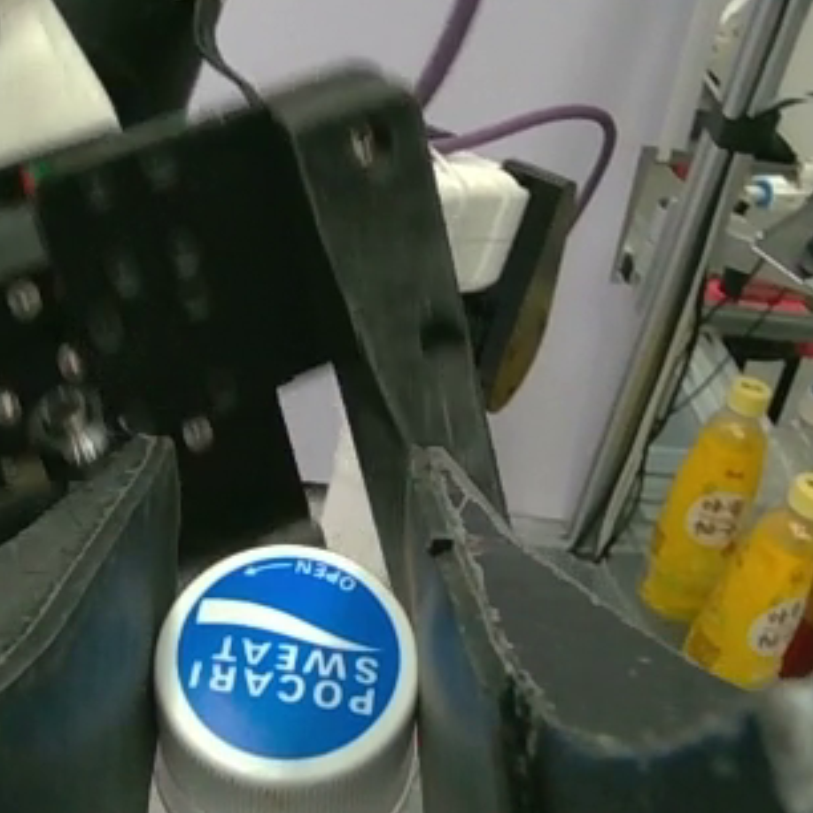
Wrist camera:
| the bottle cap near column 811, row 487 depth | 0.773 m |
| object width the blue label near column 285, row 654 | 0.024 m |
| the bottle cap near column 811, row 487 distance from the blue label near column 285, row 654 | 0.731 m |
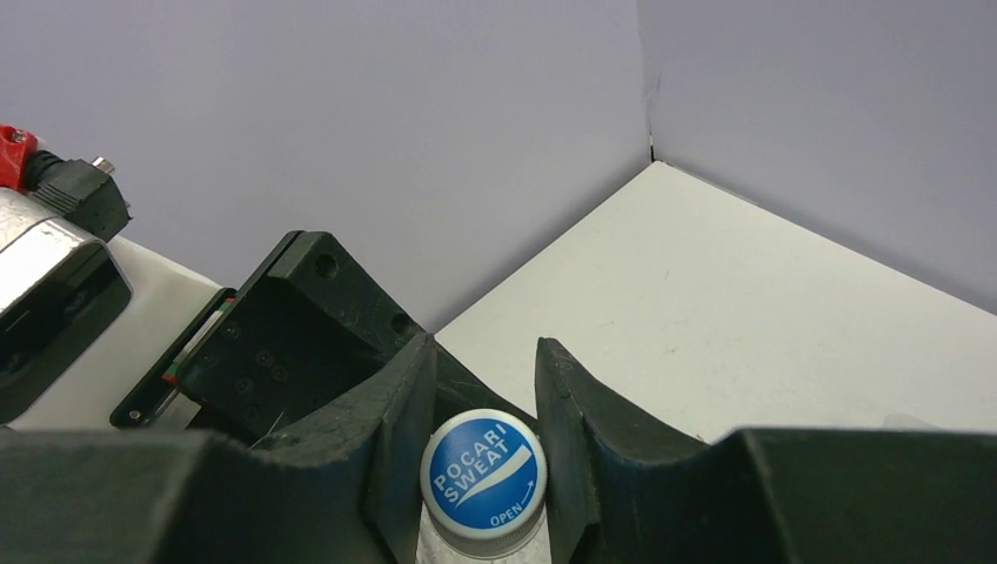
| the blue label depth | 0.114 m |
